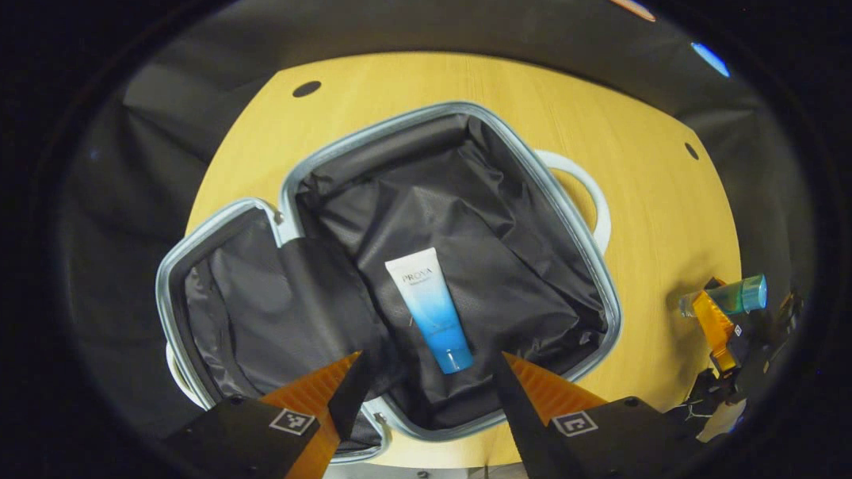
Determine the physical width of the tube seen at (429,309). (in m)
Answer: 0.042
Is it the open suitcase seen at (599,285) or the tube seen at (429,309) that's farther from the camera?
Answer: tube
